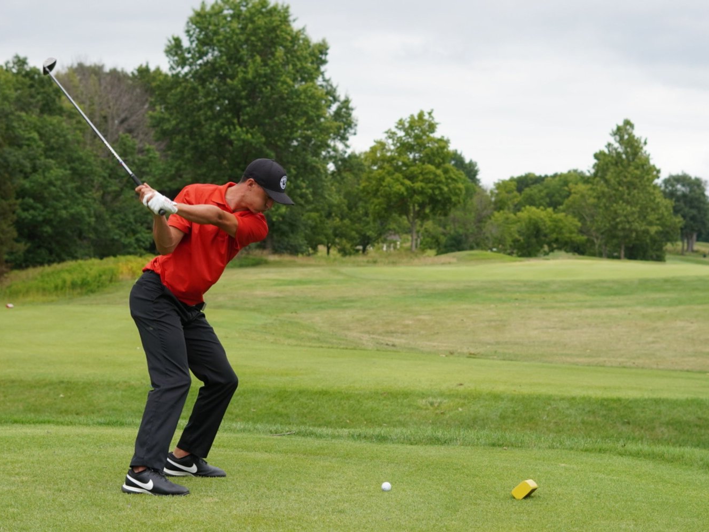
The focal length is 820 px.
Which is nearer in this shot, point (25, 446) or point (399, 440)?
point (25, 446)

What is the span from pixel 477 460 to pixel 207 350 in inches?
102

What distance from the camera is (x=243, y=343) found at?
1783cm

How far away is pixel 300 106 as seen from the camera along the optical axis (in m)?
53.2

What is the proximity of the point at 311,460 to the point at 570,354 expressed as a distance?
15690 mm

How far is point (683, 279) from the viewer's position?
118 ft

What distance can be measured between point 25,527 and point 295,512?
1.49 metres

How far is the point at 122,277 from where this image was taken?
4018 cm

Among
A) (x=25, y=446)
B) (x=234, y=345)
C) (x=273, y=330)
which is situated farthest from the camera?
(x=273, y=330)

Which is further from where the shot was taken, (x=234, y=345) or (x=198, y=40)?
(x=198, y=40)

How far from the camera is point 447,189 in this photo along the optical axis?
219 ft

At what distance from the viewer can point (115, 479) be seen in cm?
561

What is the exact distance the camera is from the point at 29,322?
1891cm

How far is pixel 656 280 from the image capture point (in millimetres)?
36292

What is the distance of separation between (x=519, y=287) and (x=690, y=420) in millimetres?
24775

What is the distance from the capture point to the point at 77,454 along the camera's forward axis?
6476 mm

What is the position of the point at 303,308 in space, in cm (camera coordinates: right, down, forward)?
(-190, 160, 3058)

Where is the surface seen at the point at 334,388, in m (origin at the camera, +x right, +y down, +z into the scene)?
(-0.29, 1.76, 11.75)

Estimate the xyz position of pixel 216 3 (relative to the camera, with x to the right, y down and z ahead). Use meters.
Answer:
(-9.39, -17.91, 55.99)

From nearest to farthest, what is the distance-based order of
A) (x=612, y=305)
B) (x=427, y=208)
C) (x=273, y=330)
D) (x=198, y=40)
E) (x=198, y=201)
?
1. (x=198, y=201)
2. (x=273, y=330)
3. (x=612, y=305)
4. (x=198, y=40)
5. (x=427, y=208)

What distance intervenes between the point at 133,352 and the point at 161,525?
1105 centimetres

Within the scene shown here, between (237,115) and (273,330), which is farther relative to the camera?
(237,115)

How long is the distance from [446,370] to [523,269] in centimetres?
2875
